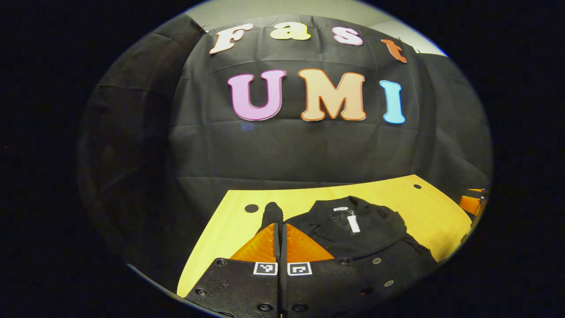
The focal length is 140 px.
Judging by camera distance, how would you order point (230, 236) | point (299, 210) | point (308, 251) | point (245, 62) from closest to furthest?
point (308, 251)
point (230, 236)
point (299, 210)
point (245, 62)

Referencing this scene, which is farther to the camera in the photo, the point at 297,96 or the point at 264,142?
the point at 264,142

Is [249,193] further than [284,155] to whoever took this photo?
No

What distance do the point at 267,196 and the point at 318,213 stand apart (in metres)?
0.224

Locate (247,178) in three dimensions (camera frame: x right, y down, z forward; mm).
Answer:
(-189, 109, 736)

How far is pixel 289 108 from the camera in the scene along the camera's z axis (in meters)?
0.609

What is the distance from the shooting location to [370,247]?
227 mm

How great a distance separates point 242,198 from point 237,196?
2.6 cm

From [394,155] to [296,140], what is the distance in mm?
569

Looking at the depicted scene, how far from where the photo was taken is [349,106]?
0.561 metres

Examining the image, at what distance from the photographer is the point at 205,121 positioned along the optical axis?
648mm

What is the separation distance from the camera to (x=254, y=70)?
0.565 meters

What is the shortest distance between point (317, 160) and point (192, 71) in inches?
38.51

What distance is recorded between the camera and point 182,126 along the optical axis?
0.636m

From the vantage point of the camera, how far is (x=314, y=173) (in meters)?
0.714

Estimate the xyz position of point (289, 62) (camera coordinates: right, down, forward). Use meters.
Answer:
(0.034, -0.549, 0.531)

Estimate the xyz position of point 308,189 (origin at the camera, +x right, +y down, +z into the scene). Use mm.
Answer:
(113, 142, 590)

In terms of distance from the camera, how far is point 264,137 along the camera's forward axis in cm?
66.4

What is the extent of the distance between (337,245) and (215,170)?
70.3 cm

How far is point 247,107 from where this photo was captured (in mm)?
625

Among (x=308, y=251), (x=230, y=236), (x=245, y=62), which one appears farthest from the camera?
(x=245, y=62)

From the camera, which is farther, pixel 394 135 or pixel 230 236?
pixel 394 135

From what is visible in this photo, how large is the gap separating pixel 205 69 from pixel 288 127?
66.0 centimetres
